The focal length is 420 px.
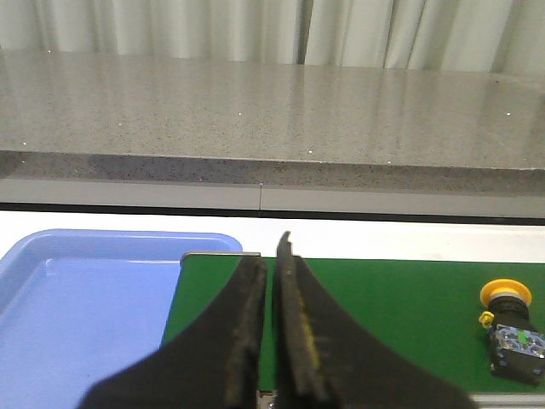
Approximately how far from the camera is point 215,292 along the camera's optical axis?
1.244 ft

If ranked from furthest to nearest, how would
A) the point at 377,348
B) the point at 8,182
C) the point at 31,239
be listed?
the point at 8,182, the point at 31,239, the point at 377,348

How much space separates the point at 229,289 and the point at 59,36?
1.238 m

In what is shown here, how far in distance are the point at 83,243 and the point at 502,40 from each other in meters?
1.090

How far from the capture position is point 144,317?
43.6 centimetres

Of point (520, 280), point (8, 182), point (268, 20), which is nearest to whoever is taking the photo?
point (520, 280)

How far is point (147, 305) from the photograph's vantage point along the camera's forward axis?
450mm

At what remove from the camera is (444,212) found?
61.1 centimetres

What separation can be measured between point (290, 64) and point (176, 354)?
108.4cm

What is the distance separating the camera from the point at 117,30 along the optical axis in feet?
3.599

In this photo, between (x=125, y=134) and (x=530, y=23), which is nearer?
(x=125, y=134)

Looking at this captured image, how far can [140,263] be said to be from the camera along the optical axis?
51.2 centimetres

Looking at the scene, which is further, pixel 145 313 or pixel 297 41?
pixel 297 41

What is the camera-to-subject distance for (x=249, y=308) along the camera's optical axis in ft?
0.273

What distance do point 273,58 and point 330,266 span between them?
2.585 feet

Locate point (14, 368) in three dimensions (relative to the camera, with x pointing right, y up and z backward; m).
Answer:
(-0.232, -0.164, -0.376)

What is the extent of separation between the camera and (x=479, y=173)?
1.891 ft

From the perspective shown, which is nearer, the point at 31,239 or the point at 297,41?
the point at 31,239

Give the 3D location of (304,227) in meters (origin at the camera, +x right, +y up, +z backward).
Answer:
(0.045, -0.060, -0.600)

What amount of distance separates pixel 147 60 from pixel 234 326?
1.141 meters

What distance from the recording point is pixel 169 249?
20.17 inches

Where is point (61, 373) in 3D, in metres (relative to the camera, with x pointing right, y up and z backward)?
(-0.188, -0.167, -0.375)

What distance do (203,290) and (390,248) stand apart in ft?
0.938
